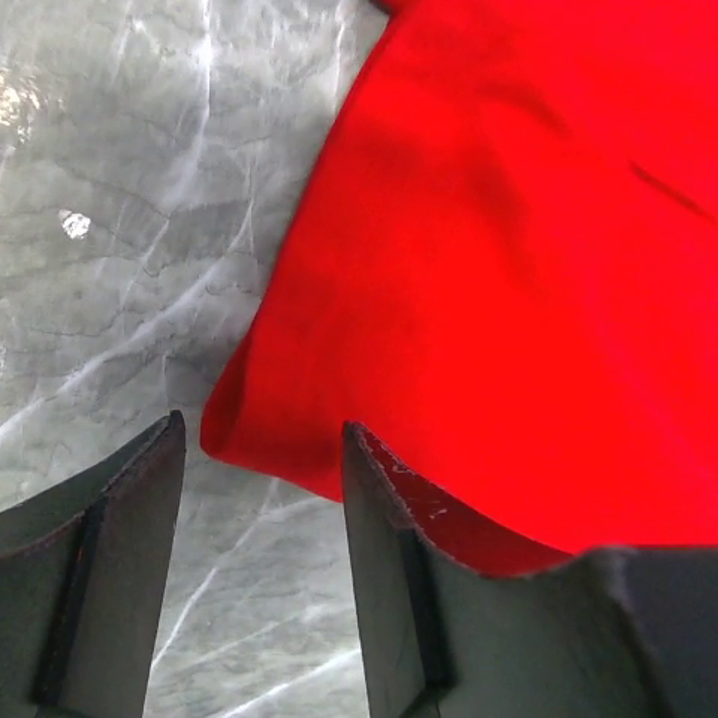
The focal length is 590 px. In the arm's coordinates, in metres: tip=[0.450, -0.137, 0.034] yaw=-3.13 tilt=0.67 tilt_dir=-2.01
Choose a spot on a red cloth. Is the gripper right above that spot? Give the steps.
Red cloth: pixel (518, 284)
Spot straight below the gripper: (246, 411)
Gap right in the picture: about 0.084 m
Gap up in the picture: about 0.033 m
Picture right, in the arm's axes = (cos(yaw), sin(yaw)) = (cos(-3.13), sin(-3.13)) = (-1.000, -0.012)
Picture up, in the arm's axes = (-sin(yaw), cos(yaw)) = (0.012, -1.000)
Move = gap right * picture right + gap up * picture up = 0.084 * (-1.000, -0.012) + 0.033 * (0.012, -1.000) = (-0.084, -0.034) m
New position = tip + move = (0.450, -0.137) + (-0.084, -0.034) = (0.366, -0.171) m
Distance to move = sqrt((-0.084)^2 + (-0.034)^2) = 0.091 m
Lined up (within 0.02 m)? 0.091 >= 0.02, so no
